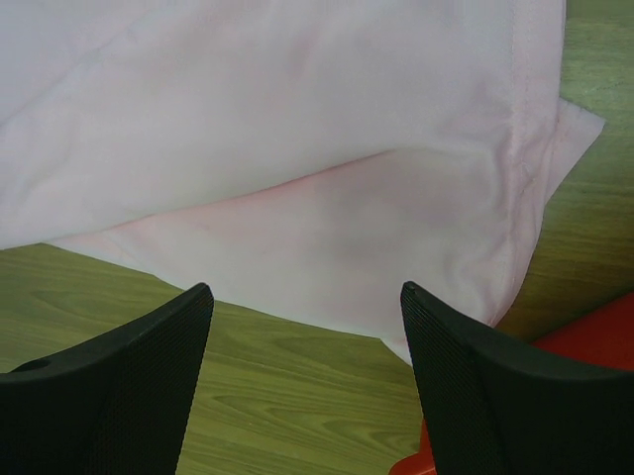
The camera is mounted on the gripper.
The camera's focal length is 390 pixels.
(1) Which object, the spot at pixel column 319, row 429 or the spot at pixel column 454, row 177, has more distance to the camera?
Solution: The farther one is the spot at pixel column 319, row 429.
